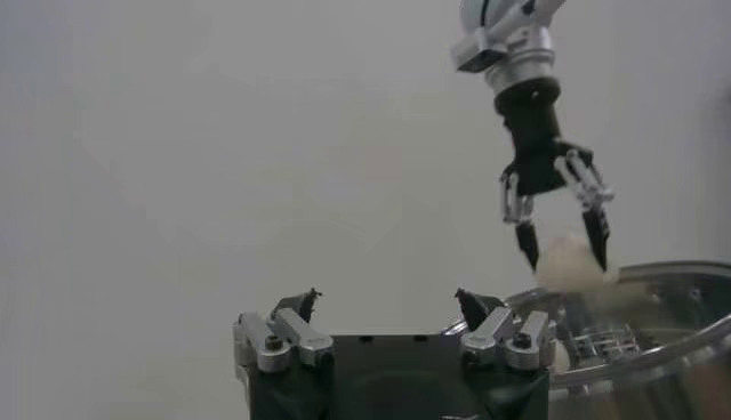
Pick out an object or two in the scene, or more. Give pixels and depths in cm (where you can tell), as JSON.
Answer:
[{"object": "steamer", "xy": [674, 341]}, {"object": "cream-white baozi", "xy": [568, 265], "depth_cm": 34.3}]

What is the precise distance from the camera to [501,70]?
378 millimetres

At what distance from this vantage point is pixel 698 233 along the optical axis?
2.615ft

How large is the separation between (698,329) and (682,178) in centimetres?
58.1

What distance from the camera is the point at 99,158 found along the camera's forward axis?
57.6 cm

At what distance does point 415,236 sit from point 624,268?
0.31 meters

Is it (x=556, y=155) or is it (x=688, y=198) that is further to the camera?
(x=688, y=198)

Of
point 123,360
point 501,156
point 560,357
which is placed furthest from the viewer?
point 501,156

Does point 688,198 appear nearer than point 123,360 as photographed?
No

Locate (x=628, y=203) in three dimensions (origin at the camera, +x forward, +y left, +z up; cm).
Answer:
(76.8, -54.0, 1.6)

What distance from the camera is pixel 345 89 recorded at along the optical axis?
2.150ft

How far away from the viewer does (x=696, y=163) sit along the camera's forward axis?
0.82 m

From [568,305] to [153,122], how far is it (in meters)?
0.66

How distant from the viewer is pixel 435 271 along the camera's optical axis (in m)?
0.66

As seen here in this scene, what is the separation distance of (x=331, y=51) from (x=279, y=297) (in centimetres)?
42.9

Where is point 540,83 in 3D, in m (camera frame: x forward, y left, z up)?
(0.365, -0.170, 0.125)

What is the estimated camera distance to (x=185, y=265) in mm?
590

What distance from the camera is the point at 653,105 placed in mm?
812
